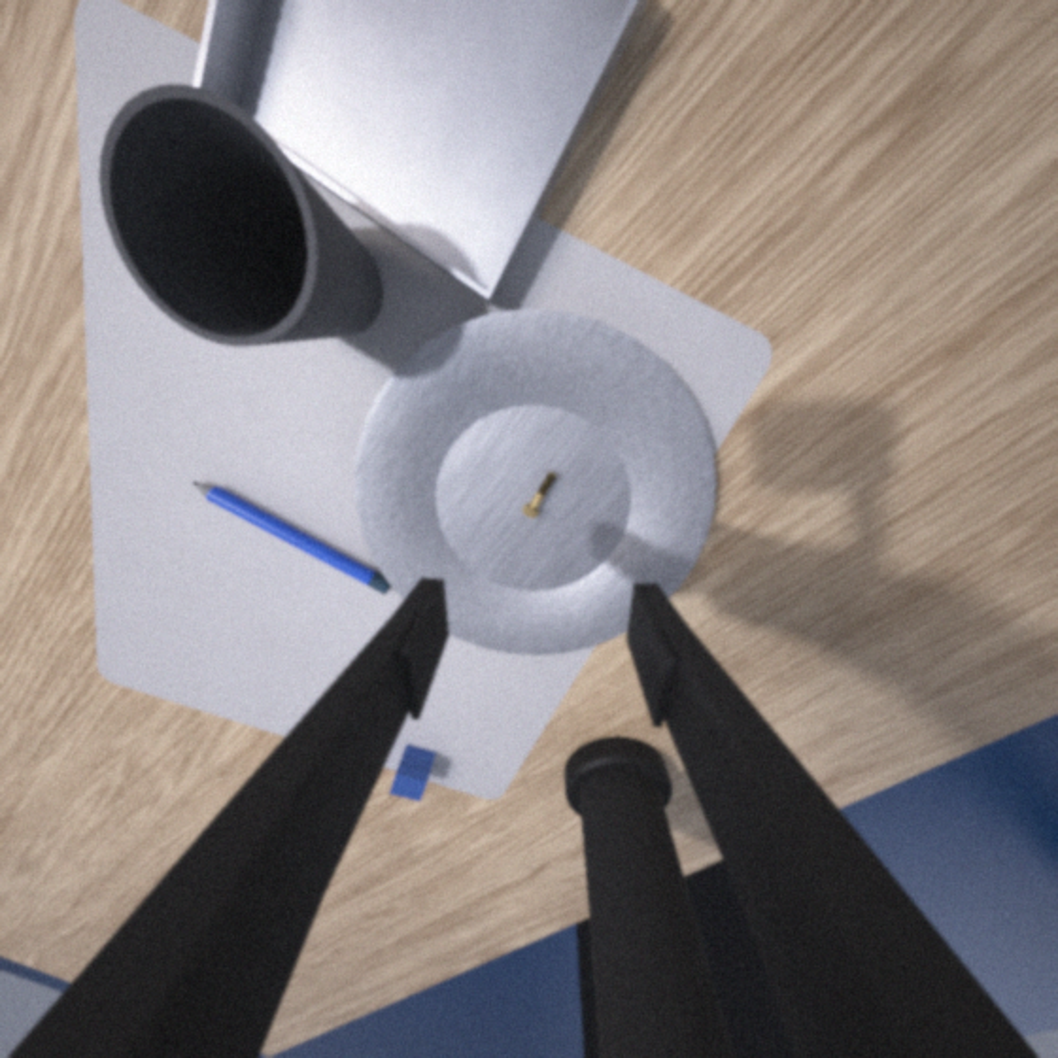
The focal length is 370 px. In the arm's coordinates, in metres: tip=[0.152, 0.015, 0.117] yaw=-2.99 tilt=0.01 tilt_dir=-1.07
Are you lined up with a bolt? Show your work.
Bolt: at (539, 495)
Going straight down, the gripper lands at: (540, 502)
Offset right in the picture: about -0.001 m
Offset up in the picture: about 0.004 m
Picture right, in the arm's axes = (cos(yaw), sin(yaw)) = (cos(-2.99), sin(-2.99)) = (-0.989, -0.151)
Picture up, in the arm's axes = (-sin(yaw), cos(yaw)) = (0.151, -0.989)
Move = offset right * picture right + offset up * picture up = -0.001 * (-0.989, -0.151) + 0.004 * (0.151, -0.989) = (0.002, -0.004) m
Target = tip + move = (0.152, 0.015) + (0.002, -0.004) = (0.154, 0.011) m
Length of the move = sqrt(0.002^2 + (-0.004)^2) = 0.004 m
Lined up (within 0.02 m)? 0.004 < 0.02, so yes
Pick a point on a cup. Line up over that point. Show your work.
Cup: at (229, 225)
Going straight down, the gripper lands at: (540, 502)
Offset right in the picture: about -0.131 m
Offset up in the picture: about 0.128 m
Picture right, in the arm's axes = (cos(yaw), sin(yaw)) = (cos(-2.99), sin(-2.99)) = (-0.989, -0.151)
Picture up, in the arm's axes = (-sin(yaw), cos(yaw)) = (0.151, -0.989)
Move = offset right * picture right + offset up * picture up = -0.131 * (-0.989, -0.151) + 0.128 * (0.151, -0.989) = (0.149, -0.107) m
Target = tip + move = (0.152, 0.015) + (0.149, -0.107) = (0.301, -0.092) m
Length of the move = sqrt(0.149^2 + (-0.107)^2) = 0.183 m
Lined up before moving (within 0.02 m)? 0.183 >= 0.02, so no
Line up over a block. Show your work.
Block: at (412, 773)
Going straight down, the gripper lands at: (540, 502)
Offset right in the picture: about -0.101 m
Offset up in the picture: about -0.230 m
Picture right, in the arm's axes = (cos(yaw), sin(yaw)) = (cos(-2.99), sin(-2.99)) = (-0.989, -0.151)
Picture up, in the arm's axes = (-sin(yaw), cos(yaw)) = (0.151, -0.989)
Move = offset right * picture right + offset up * picture up = -0.101 * (-0.989, -0.151) + (-0.230) * (0.151, -0.989) = (0.065, 0.243) m
Target = tip + move = (0.152, 0.015) + (0.065, 0.243) = (0.217, 0.258) m
Length of the move = sqrt(0.065^2 + 0.243^2) = 0.252 m
Lined up before moving (within 0.02 m)? 0.252 >= 0.02, so no
